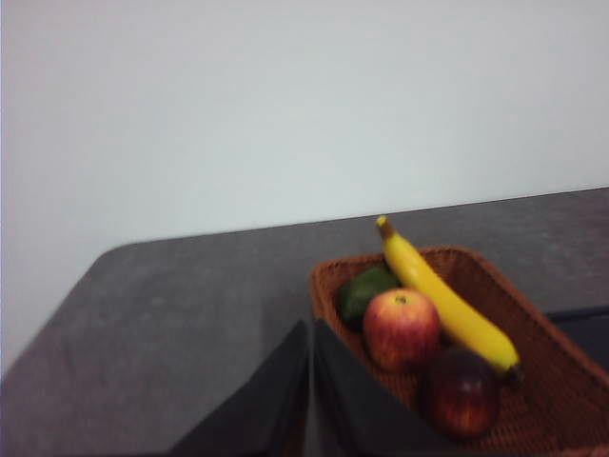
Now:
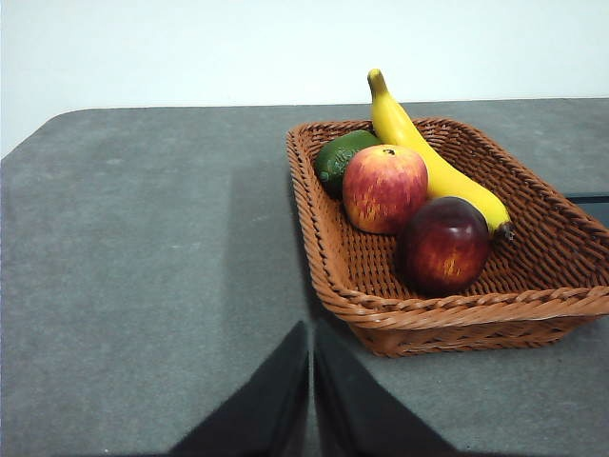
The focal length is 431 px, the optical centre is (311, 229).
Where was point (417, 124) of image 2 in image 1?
[426, 254]
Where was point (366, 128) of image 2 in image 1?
[380, 262]
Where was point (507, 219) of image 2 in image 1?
[517, 360]
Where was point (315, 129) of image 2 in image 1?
[334, 266]
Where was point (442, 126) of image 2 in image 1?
[450, 254]
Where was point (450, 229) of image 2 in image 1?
[462, 387]
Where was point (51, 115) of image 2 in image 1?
[100, 253]
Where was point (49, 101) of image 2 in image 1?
[98, 239]
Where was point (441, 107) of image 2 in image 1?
[450, 213]
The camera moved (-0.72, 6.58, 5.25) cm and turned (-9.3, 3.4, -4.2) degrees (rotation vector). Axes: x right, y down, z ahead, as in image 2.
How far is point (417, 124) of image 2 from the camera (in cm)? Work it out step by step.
Same point in image 1: (426, 254)
Lens distortion: small
Corrected for the turn = (426, 254) rotated by (9.3, -3.4, 4.2) degrees = (400, 191)
Parallax in y = 191 − 124 = 67 px
Pixels from centre = 191 − 229 = -38 px
Depth = (focal length × move down − pixels from centre × move ahead) / parallax = (431 × 6.58 − (-38) × 5.25) / 67 = (2835.98 − (-199.5)) / 67 = 3035.48 / 67 = 45.3 cm
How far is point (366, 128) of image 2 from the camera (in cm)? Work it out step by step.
Same point in image 1: (380, 262)
Lens distortion: small
Corrected for the turn = (380, 262) rotated by (9.3, -3.4, 4.2) degrees = (354, 196)
Parallax in y = 196 − 128 = 68 px
Pixels from centre = 196 − 229 = -33 px
Depth = (focal length × move down − pixels from centre × move ahead) / parallax = (431 × 6.58 − (-33) × 5.25) / 68 = (2835.98 − (-173.25)) / 68 = 3009.23 / 68 = 44.3 cm
